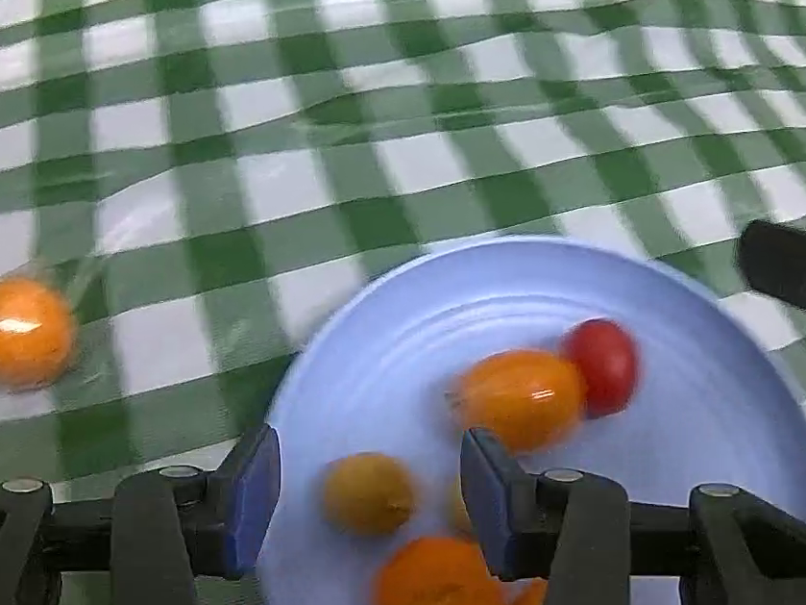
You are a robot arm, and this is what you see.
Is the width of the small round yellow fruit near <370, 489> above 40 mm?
no
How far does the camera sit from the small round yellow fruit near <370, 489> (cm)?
roughly 20.3 cm
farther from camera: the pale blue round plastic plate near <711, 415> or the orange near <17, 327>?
the pale blue round plastic plate
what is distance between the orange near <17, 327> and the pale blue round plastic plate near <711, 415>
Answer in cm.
roughly 25.0 cm
